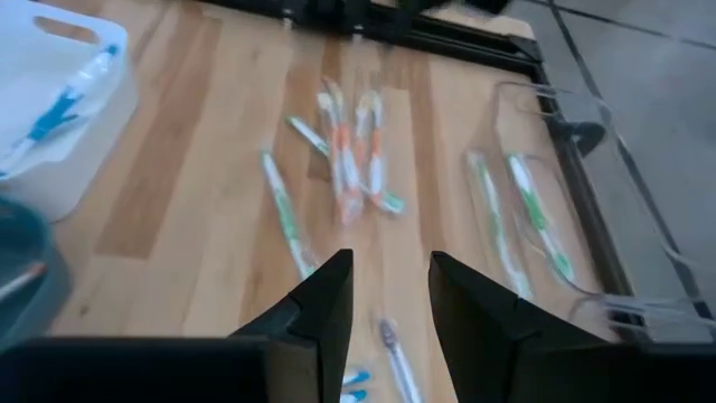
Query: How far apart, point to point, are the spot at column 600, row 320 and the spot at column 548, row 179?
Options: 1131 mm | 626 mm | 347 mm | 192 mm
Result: 192 mm
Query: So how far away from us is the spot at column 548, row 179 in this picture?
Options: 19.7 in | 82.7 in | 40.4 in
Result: 19.7 in
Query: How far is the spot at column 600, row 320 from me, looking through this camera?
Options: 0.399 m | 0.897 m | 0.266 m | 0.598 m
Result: 0.399 m
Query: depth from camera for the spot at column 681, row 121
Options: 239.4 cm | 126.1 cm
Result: 239.4 cm
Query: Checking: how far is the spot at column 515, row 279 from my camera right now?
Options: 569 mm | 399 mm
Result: 399 mm
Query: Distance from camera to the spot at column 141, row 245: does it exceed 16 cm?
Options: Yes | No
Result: Yes
